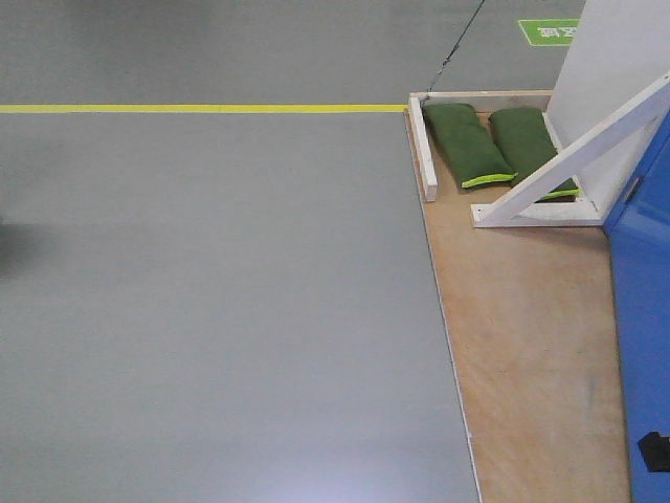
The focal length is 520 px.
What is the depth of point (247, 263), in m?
1.64
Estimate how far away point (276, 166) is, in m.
1.96
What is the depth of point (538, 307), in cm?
152.5
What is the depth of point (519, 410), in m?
1.31
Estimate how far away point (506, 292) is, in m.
1.54
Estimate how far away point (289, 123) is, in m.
2.11
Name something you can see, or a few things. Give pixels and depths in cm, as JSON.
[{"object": "white diagonal wooden brace", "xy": [535, 186], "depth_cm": 158.0}]
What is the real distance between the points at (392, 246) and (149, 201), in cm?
88.3
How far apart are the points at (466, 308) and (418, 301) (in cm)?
14.1
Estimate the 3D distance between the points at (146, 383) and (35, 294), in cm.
50.6
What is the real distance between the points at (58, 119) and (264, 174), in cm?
97.9
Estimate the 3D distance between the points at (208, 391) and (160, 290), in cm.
38.7
